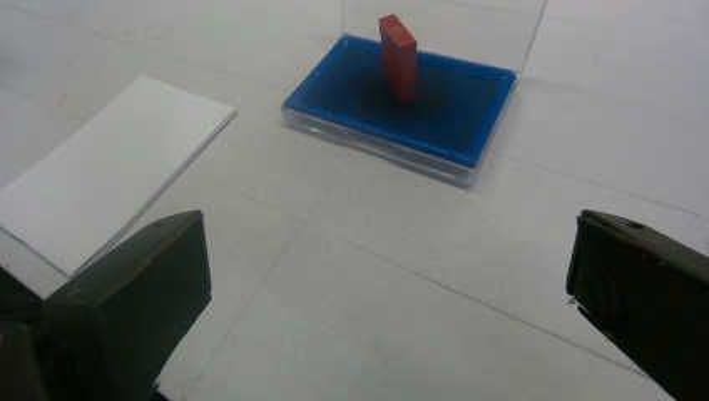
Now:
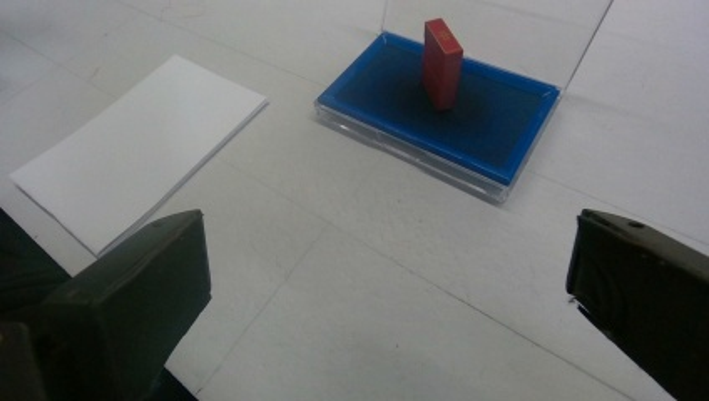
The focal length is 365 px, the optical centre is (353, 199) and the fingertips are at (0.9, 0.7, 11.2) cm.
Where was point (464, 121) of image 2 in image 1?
[427, 111]
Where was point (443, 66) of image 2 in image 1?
[399, 59]
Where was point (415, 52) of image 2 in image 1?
[375, 51]
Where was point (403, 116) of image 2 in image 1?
[368, 112]
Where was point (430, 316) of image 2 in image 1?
[409, 302]
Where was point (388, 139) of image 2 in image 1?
[356, 136]
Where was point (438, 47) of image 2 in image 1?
[393, 41]
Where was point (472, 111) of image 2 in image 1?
[434, 101]
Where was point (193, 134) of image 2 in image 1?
[163, 150]
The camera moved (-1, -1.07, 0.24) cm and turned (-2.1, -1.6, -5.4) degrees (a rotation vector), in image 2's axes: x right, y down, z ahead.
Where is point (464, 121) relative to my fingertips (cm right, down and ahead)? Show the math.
Match in image 1: (427, 111)
Lens distortion: small
Corrected for the turn = (427, 111) rotated by (2.1, 1.6, 5.4) degrees = (447, 104)
Disparity in x = 447 − 464 = -17 px
Pixels from centre = 447 − 353 = 94 px
Depth = (focal length × move right − pixels from centre × move ahead) / disparity = (365 × (-1) − 94 × 0.24) / (-17) = (-365 − 22.56) / (-17) = -387.56 / (-17) = 22.8 cm
Right of the camera = (x − centre x) × depth / focal length = (464 − 353) × 22.8 / 365 = 6.9 cm
Down from the camera = (y − centre y) × depth / focal length = (121 − 199) × 22.8 / 365 = -4.9 cm
From the fingertips = (right, down, depth) − fingertips = (6.9, -4.9, 22.8) − (0.9, 0.7, 11.2) = (6.0, -5.6, 11.6) cm
Would the fingertips close on that exact spot? no
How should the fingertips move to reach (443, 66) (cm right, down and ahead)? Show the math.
Match in image 1: (399, 59)
Lens distortion: small
Corrected for the turn = (399, 59) rotated by (2.1, 1.6, 5.4) degrees = (424, 48)
Disparity in x = 424 − 443 = -19 px
Pixels from centre = 424 − 353 = 71 px
Depth = (focal length × move right − pixels from centre × move ahead) / disparity = (365 × (-1) − 71 × 0.24) / (-19) = (-365 − 17.04) / (-19) = -382.04 / (-19) = 20.1 cm
Right of the camera = (x − centre x) × depth / focal length = (443 − 353) × 20.1 / 365 = 5.0 cm
Down from the camera = (y − centre y) × depth / focal length = (66 − 199) × 20.1 / 365 = -7.3 cm
From the fingertips = (right, down, depth) − fingertips = (5.0, -7.3, 20.1) − (0.9, 0.7, 11.2) = (4.1, -8.0, 8.9) cm
Would the fingertips close on that exact spot? no
